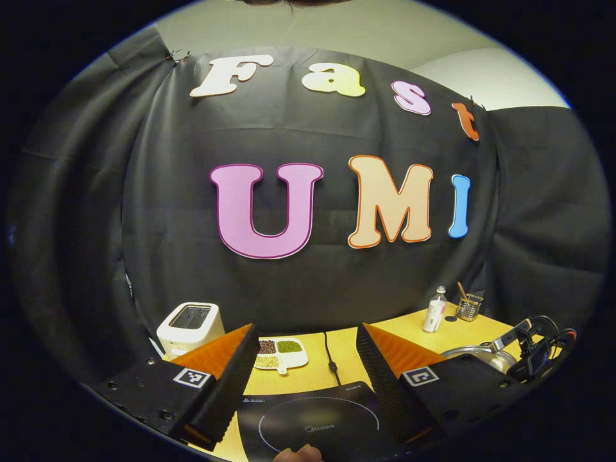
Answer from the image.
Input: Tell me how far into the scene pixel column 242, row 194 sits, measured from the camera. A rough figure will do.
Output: The depth is 51 cm.
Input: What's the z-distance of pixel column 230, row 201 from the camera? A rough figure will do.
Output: Roughly 51 cm.
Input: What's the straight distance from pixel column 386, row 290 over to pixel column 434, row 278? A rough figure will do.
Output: Roughly 24 cm in a straight line.
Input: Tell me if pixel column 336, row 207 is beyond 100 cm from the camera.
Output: no
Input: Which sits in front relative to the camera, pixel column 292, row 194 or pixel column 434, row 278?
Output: Pretty sure it's pixel column 292, row 194.
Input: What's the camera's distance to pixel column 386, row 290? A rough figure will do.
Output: 64 cm from the camera.
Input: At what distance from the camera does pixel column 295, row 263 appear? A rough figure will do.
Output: 56 cm or so.
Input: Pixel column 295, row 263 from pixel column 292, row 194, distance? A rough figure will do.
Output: Close to 21 cm.
